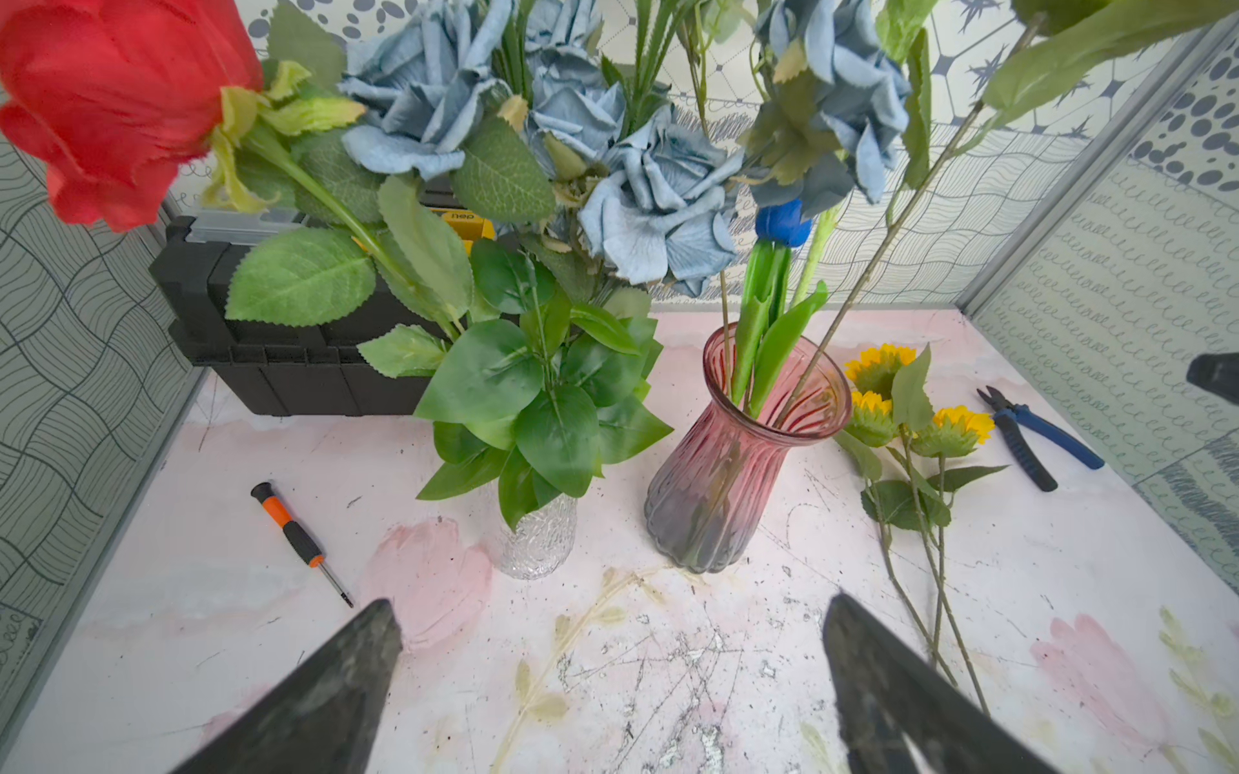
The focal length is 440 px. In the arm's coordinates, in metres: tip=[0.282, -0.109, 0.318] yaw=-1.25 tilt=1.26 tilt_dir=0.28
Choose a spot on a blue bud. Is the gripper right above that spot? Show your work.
Blue bud: at (780, 220)
Spot straight below the gripper: below the image
Gap right in the image ≈ 0.099 m
Gap up in the image ≈ 0.210 m
Image right, in the arm's axes = (cos(yaw), sin(yaw)) = (cos(-1.25), sin(-1.25)) = (0.315, -0.949)
Image up, in the arm's axes = (-sin(yaw), cos(yaw)) = (0.949, 0.315)
Move = gap right · image right + gap up · image up = 0.099 · (0.315, -0.949) + 0.210 · (0.949, 0.315) = (0.230, -0.028) m
Target = tip + move = (0.282, -0.109) + (0.230, -0.028) = (0.512, -0.137) m
Length of the move = √(0.230² + (-0.028)²) = 0.232 m
Lined up (within 0.02 m)? 0.232 ≥ 0.02, so no
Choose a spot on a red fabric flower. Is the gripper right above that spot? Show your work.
Red fabric flower: at (114, 101)
Spot straight below the gripper: below the image
Gap right in the image ≈ -0.127 m
Gap up in the image ≈ 0.082 m
Image right, in the arm's axes = (cos(yaw), sin(yaw)) = (cos(-1.25), sin(-1.25)) = (0.315, -0.949)
Image up, in the arm's axes = (-sin(yaw), cos(yaw)) = (0.949, 0.315)
Move = gap right · image right + gap up · image up = -0.127 · (0.315, -0.949) + 0.082 · (0.949, 0.315) = (0.038, 0.146) m
Target = tip + move = (0.282, -0.109) + (0.038, 0.146) = (0.320, 0.037) m
Length of the move = √(0.038² + 0.146²) = 0.151 m
Lined up (within 0.02 m)? 0.151 ≥ 0.02, so no
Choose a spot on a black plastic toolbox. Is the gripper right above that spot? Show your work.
Black plastic toolbox: at (269, 362)
Spot straight below the gripper: below the image
Gap right in the image ≈ -0.279 m
Gap up in the image ≈ 0.246 m
Image right, in the arm's axes = (cos(yaw), sin(yaw)) = (cos(-1.25), sin(-1.25)) = (0.315, -0.949)
Image up, in the arm's axes = (-sin(yaw), cos(yaw)) = (0.949, 0.315)
Move = gap right · image right + gap up · image up = -0.279 · (0.315, -0.949) + 0.246 · (0.949, 0.315) = (0.146, 0.342) m
Target = tip + move = (0.282, -0.109) + (0.146, 0.342) = (0.428, 0.233) m
Length of the move = √(0.146² + 0.342²) = 0.372 m
Lined up (within 0.02 m)? 0.372 ≥ 0.02, so no
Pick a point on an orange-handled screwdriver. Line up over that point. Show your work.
Orange-handled screwdriver: at (296, 529)
Spot straight below the gripper: below the image
Gap right in the image ≈ -0.240 m
Gap up in the image ≈ 0.148 m
Image right, in the arm's axes = (cos(yaw), sin(yaw)) = (cos(-1.25), sin(-1.25)) = (0.315, -0.949)
Image up, in the arm's axes = (-sin(yaw), cos(yaw)) = (0.949, 0.315)
Move = gap right · image right + gap up · image up = -0.240 · (0.315, -0.949) + 0.148 · (0.949, 0.315) = (0.065, 0.274) m
Target = tip + move = (0.282, -0.109) + (0.065, 0.274) = (0.347, 0.165) m
Length of the move = √(0.065² + 0.274²) = 0.282 m
Lined up to begin with (within 0.02 m)? 0.282 ≥ 0.02, so no
